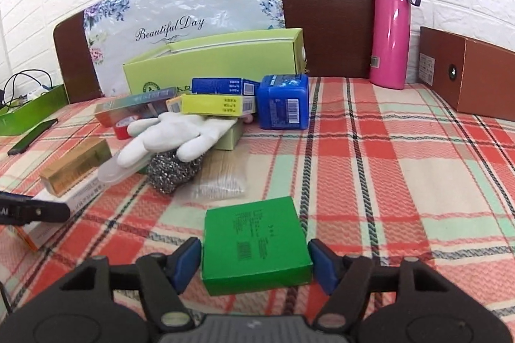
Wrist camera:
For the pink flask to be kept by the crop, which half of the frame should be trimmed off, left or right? Left
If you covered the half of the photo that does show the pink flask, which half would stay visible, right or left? Left
